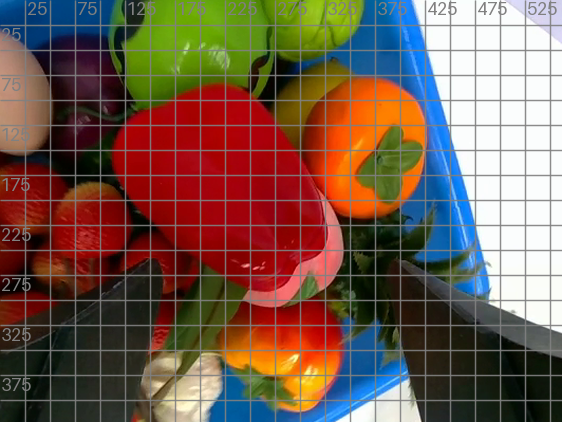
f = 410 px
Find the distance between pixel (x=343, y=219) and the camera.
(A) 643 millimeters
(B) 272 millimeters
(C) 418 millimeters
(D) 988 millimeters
B

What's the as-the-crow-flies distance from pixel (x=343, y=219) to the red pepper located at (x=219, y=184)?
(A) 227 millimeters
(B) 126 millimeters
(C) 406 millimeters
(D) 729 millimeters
B

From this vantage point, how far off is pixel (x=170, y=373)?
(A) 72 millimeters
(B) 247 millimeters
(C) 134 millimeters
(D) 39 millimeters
B

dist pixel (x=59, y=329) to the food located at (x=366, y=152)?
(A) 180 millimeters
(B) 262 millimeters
A

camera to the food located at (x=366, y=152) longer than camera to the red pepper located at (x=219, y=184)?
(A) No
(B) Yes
B

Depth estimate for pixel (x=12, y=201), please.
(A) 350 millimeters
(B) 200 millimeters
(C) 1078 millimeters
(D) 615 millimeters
B

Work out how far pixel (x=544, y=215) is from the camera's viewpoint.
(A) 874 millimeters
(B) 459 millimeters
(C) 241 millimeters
B

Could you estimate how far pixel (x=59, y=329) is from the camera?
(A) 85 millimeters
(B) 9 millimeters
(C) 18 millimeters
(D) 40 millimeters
A

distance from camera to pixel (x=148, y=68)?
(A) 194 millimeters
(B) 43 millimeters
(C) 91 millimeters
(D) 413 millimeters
A

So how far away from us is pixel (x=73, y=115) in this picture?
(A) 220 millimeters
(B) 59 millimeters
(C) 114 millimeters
A

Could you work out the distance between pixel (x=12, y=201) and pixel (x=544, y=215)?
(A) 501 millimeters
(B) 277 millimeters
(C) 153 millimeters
A

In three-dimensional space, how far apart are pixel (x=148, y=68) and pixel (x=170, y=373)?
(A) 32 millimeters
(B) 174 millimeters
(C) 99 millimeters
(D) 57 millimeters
B

